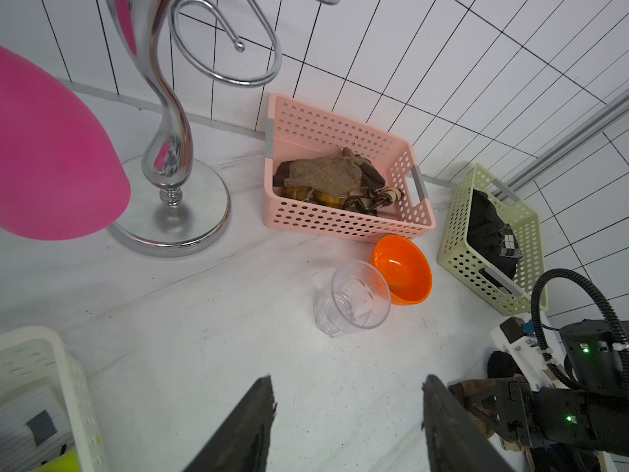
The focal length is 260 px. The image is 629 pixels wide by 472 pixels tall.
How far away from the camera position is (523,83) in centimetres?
48.7

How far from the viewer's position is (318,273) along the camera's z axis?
41.1 centimetres

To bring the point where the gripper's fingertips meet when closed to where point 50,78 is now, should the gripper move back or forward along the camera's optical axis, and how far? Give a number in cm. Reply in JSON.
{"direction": "forward", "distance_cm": 7.6}

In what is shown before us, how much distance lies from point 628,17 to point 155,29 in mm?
694

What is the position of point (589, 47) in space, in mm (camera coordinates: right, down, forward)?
(498, -320, 435)

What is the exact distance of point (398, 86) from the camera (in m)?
0.481

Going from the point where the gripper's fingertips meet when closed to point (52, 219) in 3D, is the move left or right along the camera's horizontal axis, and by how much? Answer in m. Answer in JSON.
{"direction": "left", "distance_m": 0.181}

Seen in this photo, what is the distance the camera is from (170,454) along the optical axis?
0.266 metres

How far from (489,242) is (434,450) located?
54.0 centimetres

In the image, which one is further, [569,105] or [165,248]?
[569,105]

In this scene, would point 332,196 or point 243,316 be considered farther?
point 332,196

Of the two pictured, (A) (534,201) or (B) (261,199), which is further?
(A) (534,201)

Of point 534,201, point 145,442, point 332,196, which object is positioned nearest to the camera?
point 145,442

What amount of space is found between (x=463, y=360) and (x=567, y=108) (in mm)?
571

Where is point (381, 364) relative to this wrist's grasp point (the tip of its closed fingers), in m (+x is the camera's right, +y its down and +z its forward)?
(0.090, 0.125, 0.287)

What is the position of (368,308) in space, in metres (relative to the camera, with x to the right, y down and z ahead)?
(0.076, 0.094, 0.360)

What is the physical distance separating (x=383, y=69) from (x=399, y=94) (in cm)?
6.3

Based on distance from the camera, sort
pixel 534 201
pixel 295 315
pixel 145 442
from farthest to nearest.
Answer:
1. pixel 534 201
2. pixel 295 315
3. pixel 145 442

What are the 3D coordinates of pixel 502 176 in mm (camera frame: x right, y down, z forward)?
(541, -162, 717)

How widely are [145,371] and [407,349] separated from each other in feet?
1.128

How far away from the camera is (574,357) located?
10.74 inches

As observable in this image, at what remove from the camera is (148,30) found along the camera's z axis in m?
0.196

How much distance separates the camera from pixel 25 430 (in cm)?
23.1

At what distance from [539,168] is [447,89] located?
0.409m

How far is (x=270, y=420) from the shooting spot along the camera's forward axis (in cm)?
9.5

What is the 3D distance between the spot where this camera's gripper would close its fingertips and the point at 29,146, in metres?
0.197

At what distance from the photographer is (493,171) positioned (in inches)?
27.55
